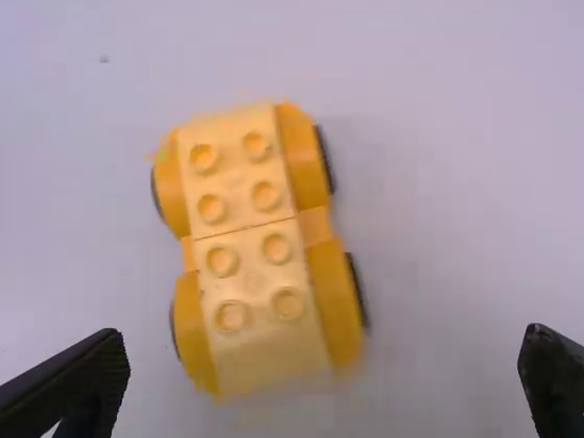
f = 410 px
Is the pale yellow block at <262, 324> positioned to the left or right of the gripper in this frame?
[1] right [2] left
2

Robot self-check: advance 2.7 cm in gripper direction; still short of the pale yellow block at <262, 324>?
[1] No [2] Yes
1

